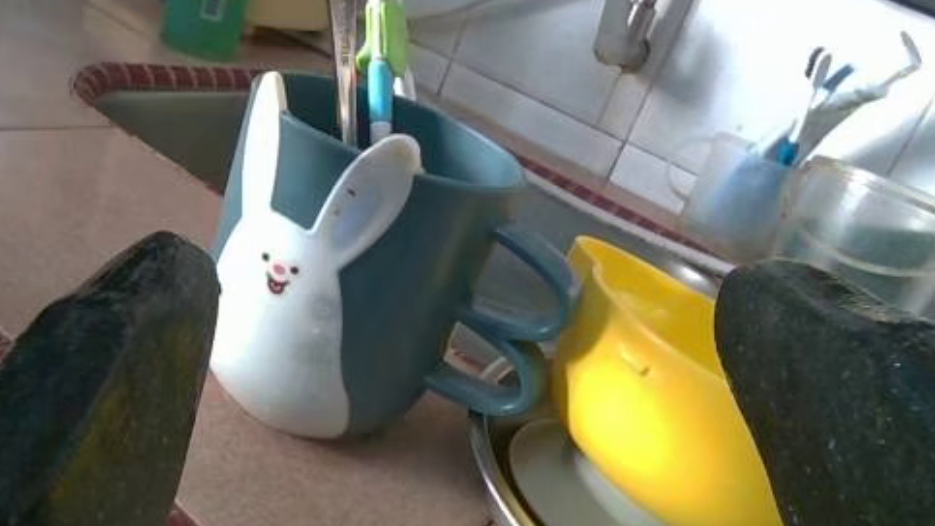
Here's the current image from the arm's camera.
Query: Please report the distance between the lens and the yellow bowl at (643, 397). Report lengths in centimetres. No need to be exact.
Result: Estimated at 20 centimetres.
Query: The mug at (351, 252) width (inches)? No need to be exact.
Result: About 4 inches, judging by the image.
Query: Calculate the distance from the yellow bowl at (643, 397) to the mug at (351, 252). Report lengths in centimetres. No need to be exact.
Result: Just about 8 centimetres.
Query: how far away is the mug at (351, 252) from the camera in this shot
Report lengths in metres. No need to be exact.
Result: The mug at (351, 252) sits about 0.20 metres away.
